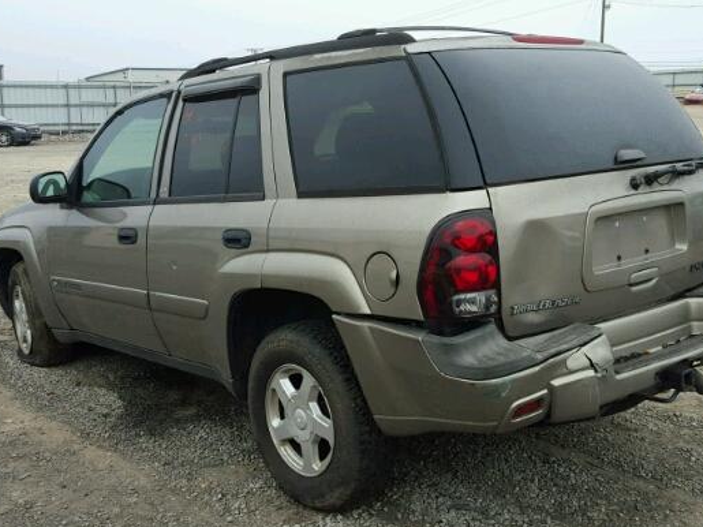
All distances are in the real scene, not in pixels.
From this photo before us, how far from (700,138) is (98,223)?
3103 mm

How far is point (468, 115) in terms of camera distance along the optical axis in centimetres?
282

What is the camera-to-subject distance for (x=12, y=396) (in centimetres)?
484

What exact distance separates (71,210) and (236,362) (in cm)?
169

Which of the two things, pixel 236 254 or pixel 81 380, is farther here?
pixel 81 380

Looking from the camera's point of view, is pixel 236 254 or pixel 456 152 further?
pixel 236 254

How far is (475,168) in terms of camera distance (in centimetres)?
275

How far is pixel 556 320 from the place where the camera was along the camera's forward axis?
2.85m

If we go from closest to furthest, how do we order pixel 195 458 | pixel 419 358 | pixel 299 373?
pixel 419 358, pixel 299 373, pixel 195 458

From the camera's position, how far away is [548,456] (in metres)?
3.71

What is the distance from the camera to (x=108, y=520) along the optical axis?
3.35 meters

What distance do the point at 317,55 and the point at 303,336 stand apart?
3.87 ft

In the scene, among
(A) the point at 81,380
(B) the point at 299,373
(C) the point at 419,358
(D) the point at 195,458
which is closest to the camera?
(C) the point at 419,358

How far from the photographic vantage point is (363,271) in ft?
9.46

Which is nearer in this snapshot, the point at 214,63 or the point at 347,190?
the point at 347,190

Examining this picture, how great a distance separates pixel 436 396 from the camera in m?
2.73

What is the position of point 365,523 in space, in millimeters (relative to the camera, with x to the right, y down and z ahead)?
(56, 1053, 3224)

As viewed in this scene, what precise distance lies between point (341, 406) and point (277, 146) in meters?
1.13

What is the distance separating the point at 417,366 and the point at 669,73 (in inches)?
2264

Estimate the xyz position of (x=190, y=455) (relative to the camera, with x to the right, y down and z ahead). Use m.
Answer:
(-0.79, 0.94, 3.94)

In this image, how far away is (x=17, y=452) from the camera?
405 centimetres

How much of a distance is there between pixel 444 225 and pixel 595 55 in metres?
1.35

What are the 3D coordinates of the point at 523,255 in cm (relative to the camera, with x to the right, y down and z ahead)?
(60, -3, 275)
